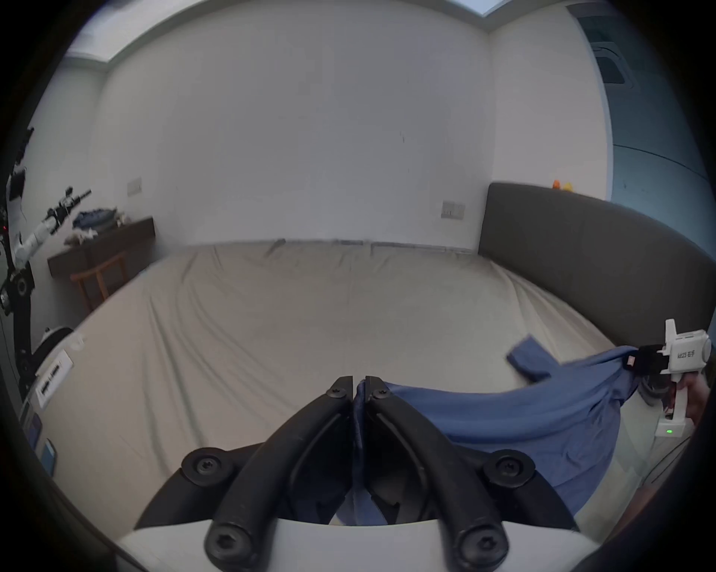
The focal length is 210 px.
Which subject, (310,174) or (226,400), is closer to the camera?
(226,400)

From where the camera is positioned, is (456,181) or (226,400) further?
(456,181)

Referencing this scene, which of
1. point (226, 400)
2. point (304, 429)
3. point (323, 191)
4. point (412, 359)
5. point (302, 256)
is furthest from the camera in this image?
point (323, 191)

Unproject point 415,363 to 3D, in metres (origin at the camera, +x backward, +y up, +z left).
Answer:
(-0.415, -0.159, -0.120)

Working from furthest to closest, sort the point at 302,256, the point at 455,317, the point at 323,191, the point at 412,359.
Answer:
the point at 323,191, the point at 302,256, the point at 455,317, the point at 412,359

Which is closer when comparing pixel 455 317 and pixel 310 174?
pixel 455 317

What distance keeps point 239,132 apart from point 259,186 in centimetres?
36.2

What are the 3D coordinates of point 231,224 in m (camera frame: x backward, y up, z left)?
(-1.080, 0.372, 0.752)

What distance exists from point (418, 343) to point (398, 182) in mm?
986

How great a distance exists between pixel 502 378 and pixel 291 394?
1.404ft

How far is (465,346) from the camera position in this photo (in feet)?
1.520

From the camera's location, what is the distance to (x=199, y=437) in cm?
21.1

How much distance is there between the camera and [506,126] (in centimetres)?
88.3

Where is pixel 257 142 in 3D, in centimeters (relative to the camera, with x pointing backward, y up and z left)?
(-89.9, 79.5, 55.4)

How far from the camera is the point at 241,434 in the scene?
240 millimetres

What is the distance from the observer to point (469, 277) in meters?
0.876

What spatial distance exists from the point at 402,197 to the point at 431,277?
1.908ft

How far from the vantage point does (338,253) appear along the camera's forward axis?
1039mm

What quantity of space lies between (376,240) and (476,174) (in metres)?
0.826

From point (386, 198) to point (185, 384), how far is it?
1218 millimetres

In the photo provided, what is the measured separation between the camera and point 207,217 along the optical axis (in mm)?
1030

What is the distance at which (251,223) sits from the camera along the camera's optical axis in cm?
110.1

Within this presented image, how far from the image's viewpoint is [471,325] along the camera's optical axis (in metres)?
0.542
